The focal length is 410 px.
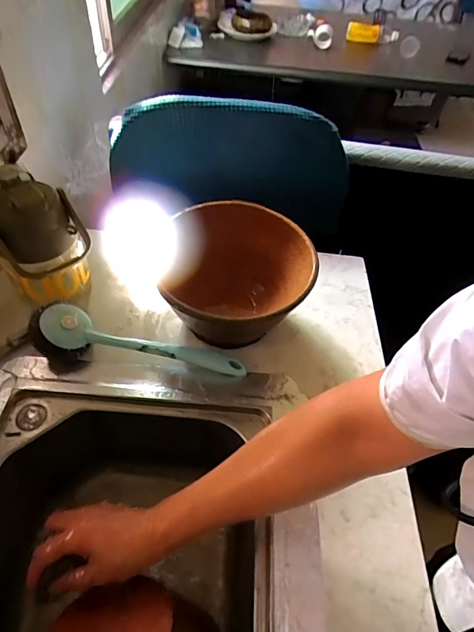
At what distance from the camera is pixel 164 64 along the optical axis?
1.549 metres

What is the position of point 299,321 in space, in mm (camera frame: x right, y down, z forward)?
(91, 9, 595)

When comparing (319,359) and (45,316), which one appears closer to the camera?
(45,316)

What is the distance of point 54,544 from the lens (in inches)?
14.26

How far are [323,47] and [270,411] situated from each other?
1760 mm

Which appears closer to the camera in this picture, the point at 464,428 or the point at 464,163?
the point at 464,428

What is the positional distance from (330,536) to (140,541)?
0.633 feet

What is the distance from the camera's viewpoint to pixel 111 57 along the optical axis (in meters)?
1.064

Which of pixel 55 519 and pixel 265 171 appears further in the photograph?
pixel 265 171

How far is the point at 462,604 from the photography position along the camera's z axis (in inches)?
14.60

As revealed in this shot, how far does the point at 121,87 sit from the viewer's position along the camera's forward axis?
109.5cm

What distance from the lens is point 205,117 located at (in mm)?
663

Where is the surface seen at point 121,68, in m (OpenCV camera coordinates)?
(-0.313, -0.669, 1.095)

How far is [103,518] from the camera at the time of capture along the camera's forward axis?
0.375 meters

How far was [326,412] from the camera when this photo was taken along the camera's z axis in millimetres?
333

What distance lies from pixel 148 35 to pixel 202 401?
1.472m

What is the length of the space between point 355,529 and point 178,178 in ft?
2.088

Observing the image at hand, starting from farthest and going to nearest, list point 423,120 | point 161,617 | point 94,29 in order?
1. point 423,120
2. point 94,29
3. point 161,617

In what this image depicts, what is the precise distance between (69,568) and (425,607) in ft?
1.095

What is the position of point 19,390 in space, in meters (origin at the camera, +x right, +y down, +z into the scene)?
(-0.267, 0.092, 0.499)

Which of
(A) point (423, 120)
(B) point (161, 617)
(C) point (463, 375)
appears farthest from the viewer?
(A) point (423, 120)

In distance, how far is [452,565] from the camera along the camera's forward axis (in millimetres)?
399

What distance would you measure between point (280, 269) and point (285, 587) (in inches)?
15.03
